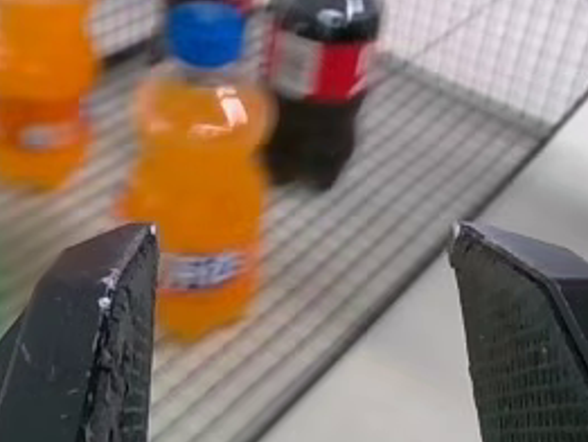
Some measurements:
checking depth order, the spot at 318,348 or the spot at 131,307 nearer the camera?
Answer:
The spot at 131,307
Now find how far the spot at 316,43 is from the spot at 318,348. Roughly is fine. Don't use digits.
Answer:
Fifteen centimetres
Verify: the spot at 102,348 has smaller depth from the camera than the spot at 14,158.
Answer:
Yes
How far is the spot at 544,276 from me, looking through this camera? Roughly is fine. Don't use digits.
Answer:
Eight centimetres
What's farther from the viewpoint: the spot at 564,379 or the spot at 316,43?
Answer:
The spot at 316,43
